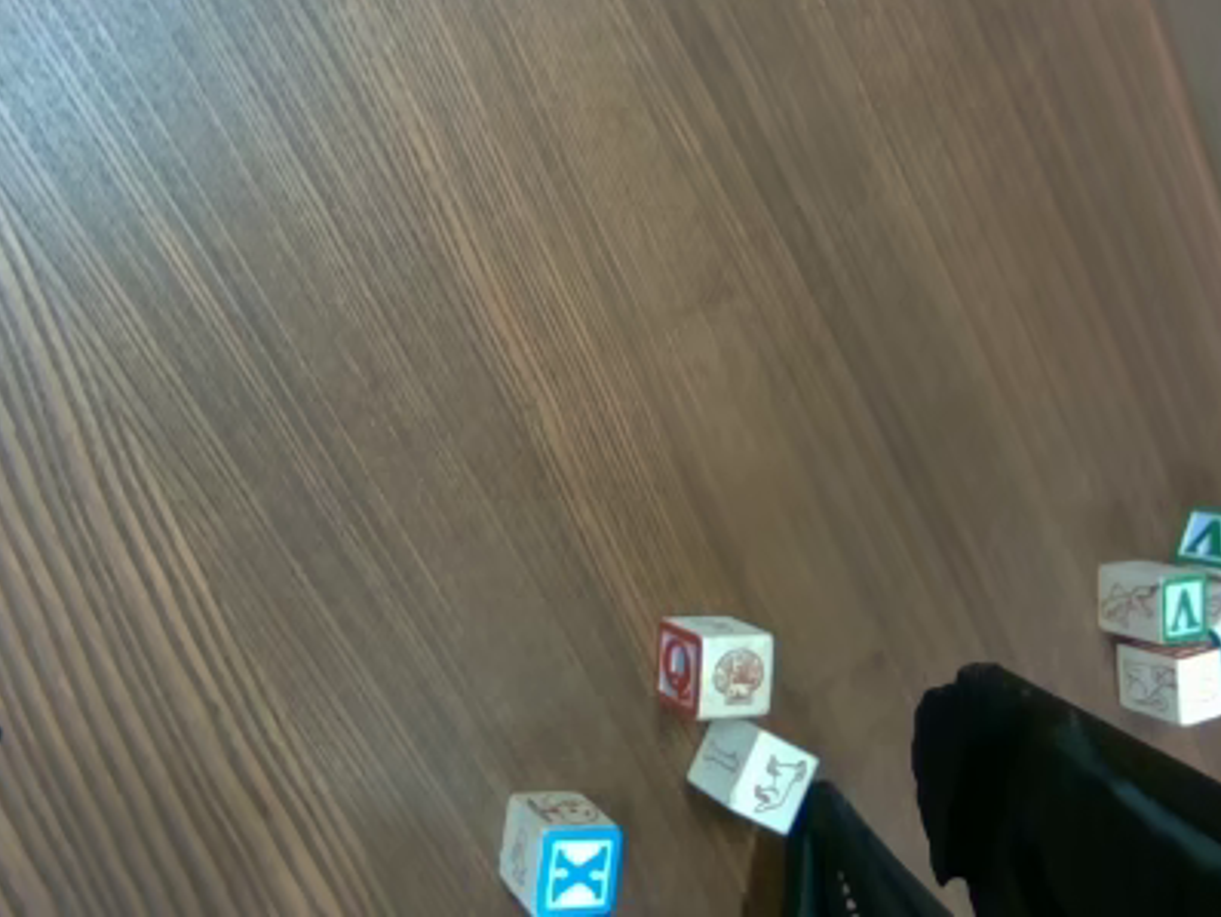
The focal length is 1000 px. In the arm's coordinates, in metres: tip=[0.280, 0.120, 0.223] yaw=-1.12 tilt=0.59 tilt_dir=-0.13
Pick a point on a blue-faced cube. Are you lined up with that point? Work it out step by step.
Blue-faced cube: at (562, 854)
Spot straight below the gripper: (204, 486)
Offset right in the picture: about 0.113 m
Offset up in the picture: about -0.122 m
Picture right, in the arm's axes = (cos(yaw), sin(yaw)) = (cos(-1.12), sin(-1.12)) = (0.436, -0.900)
Picture up, in the arm's axes = (-sin(yaw), cos(yaw)) = (0.900, 0.436)
Move = offset right * picture right + offset up * picture up = 0.113 * (0.436, -0.900) + (-0.122) * (0.900, 0.436) = (-0.061, -0.155) m
New position = tip + move = (0.280, 0.120) + (-0.061, -0.155) = (0.219, -0.035) m
Length of the move = sqrt((-0.061)^2 + (-0.155)^2) = 0.167 m
Lined up (within 0.02 m)? 0.167 >= 0.02, so no
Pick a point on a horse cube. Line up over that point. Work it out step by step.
Horse cube: at (753, 774)
Spot straight below the gripper: (204, 486)
Offset right in the picture: about 0.189 m
Offset up in the picture: about -0.105 m
Picture right, in the arm's axes = (cos(yaw), sin(yaw)) = (cos(-1.12), sin(-1.12)) = (0.436, -0.900)
Picture up, in the arm's axes = (-sin(yaw), cos(yaw)) = (0.900, 0.436)
Move = offset right * picture right + offset up * picture up = 0.189 * (0.436, -0.900) + (-0.105) * (0.900, 0.436) = (-0.012, -0.216) m
New position = tip + move = (0.280, 0.120) + (-0.012, -0.216) = (0.268, -0.096) m
Length of the move = sqrt((-0.012)^2 + (-0.216)^2) = 0.216 m
Already lined up (within 0.02 m)? 0.216 >= 0.02, so no
